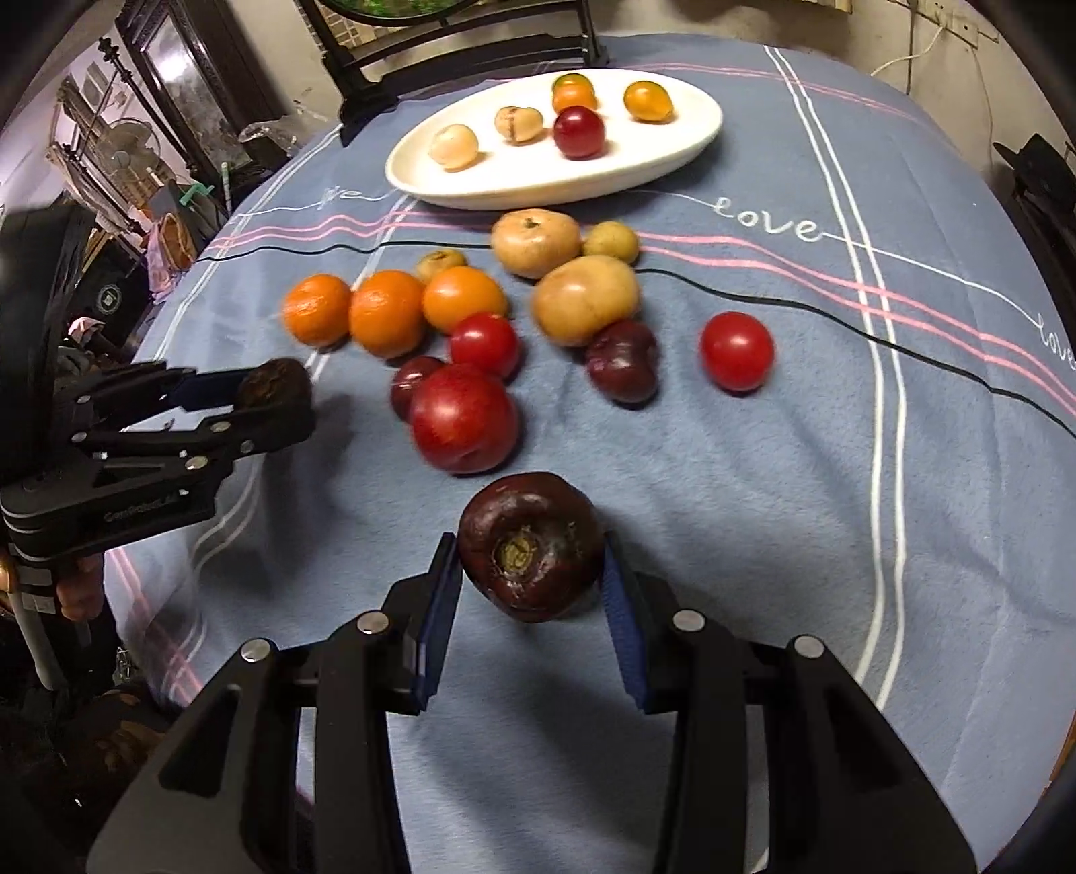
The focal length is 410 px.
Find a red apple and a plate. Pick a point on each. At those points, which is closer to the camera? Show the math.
Red apple: at (465, 420), depth ≈ 14.1 cm
Plate: at (569, 180), depth ≈ 18.2 cm
Comparison: 14.1 < 18.2
Closer to the camera: red apple
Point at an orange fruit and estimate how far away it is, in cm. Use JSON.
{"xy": [387, 304], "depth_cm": 17.9}
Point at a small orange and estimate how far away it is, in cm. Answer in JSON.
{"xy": [461, 292], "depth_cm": 18.0}
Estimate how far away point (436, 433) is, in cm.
14.2
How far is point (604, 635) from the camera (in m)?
0.128
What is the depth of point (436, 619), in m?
0.084
